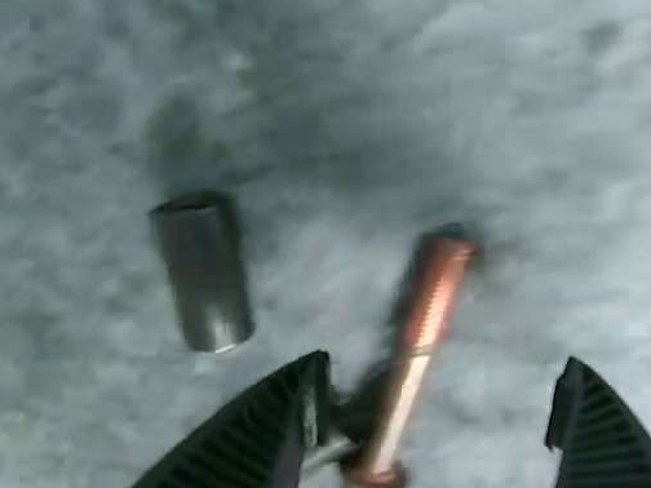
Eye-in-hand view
What is the longest measurement of the dark sleeve? Answer in metres.
Answer: 0.037 m
For my lab report, what is the width of the dark sleeve? Answer in metres.
Answer: 0.017 m
Estimate how far from the lens the dark sleeve is. Answer in metres.
Answer: 0.130 m
What is the depth value of the copper bolt? Answer in metres.
Answer: 0.138 m
